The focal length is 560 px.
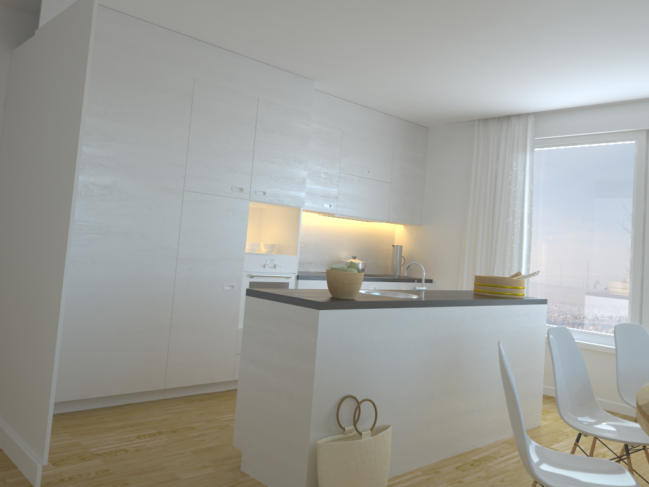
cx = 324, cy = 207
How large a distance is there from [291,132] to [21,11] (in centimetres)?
219

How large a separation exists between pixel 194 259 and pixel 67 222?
5.19ft

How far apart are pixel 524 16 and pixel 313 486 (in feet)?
9.48

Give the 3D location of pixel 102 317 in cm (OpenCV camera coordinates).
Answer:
(-149, 73, 376)

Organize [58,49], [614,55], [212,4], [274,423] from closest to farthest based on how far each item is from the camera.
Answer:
[274,423] < [58,49] < [212,4] < [614,55]

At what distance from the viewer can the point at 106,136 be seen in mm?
3779

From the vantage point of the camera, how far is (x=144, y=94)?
396 centimetres

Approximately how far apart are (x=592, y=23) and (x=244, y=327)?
2.77 metres

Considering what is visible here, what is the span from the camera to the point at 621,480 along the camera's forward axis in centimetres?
200

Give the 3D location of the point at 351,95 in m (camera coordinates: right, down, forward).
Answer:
(0.26, -1.10, 5.46)

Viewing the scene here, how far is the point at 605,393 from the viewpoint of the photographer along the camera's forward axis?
4.89 m

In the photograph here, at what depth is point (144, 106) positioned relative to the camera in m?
3.96

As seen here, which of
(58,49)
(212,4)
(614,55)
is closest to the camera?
(58,49)

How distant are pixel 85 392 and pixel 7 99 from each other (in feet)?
6.74

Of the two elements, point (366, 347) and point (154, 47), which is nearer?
point (366, 347)

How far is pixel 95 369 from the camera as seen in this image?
3729 millimetres

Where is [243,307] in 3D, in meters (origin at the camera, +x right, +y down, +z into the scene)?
(-0.66, 0.81, 4.57)

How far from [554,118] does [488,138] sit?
2.26ft

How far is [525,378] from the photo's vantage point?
407 cm

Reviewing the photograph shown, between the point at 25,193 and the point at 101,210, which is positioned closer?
the point at 25,193

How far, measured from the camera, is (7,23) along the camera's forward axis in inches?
154

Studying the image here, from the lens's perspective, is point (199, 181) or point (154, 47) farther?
point (199, 181)

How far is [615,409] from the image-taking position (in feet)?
15.8
